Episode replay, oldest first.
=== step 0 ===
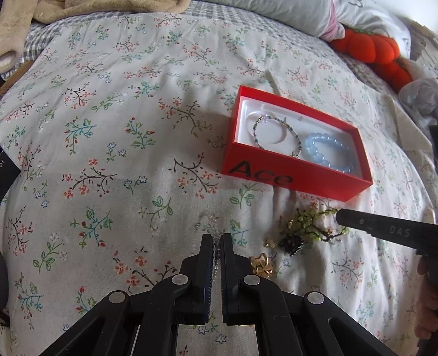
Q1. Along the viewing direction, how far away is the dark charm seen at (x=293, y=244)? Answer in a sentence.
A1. The estimated depth of the dark charm seen at (x=293, y=244) from the camera is 7.7 inches.

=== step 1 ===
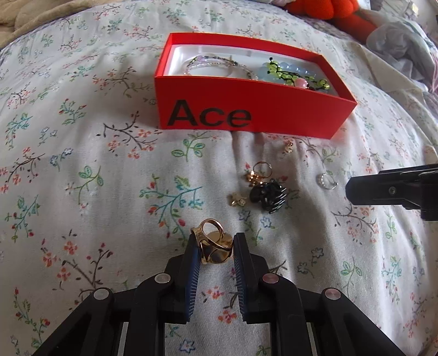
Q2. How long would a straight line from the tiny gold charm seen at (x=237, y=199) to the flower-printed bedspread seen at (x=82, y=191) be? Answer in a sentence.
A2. A straight line from the tiny gold charm seen at (x=237, y=199) to the flower-printed bedspread seen at (x=82, y=191) would be 4.7 inches long.

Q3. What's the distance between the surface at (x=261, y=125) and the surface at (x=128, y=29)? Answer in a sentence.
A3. The real-world distance between the surface at (x=261, y=125) and the surface at (x=128, y=29) is approximately 14.0 inches.

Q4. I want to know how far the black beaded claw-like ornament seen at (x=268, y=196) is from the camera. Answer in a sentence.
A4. Relative to the camera, the black beaded claw-like ornament seen at (x=268, y=196) sits at a depth of 5.9 inches.

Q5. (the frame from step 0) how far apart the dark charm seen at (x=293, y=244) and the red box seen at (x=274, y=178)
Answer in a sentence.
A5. The red box seen at (x=274, y=178) lies at a distance from the dark charm seen at (x=293, y=244) of about 2.9 inches.

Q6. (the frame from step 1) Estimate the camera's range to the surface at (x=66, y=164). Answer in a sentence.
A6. The photo places the surface at (x=66, y=164) at a depth of 5.1 inches.

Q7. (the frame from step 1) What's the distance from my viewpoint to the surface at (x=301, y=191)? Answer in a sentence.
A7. From the lens, the surface at (x=301, y=191) is about 6.1 inches away.

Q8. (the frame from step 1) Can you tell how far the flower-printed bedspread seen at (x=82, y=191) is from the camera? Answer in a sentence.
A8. The camera depth at the flower-printed bedspread seen at (x=82, y=191) is 5.0 inches.

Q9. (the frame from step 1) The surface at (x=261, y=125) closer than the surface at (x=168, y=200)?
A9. No.

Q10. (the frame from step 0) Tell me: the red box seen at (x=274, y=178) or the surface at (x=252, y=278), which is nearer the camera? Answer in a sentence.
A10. Comparing how far the red box seen at (x=274, y=178) and the surface at (x=252, y=278) are from the camera, the nearer is the surface at (x=252, y=278).

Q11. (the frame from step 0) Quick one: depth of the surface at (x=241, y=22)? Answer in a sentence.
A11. The surface at (x=241, y=22) lies at roughly 15.0 inches from the camera.

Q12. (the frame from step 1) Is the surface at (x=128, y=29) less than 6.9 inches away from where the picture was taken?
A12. No.

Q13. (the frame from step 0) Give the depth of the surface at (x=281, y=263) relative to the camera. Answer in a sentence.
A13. Seen from the camera, the surface at (x=281, y=263) lies at a depth of 7.6 inches.

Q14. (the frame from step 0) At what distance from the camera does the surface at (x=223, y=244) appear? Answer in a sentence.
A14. The surface at (x=223, y=244) is at a depth of 4.2 inches.

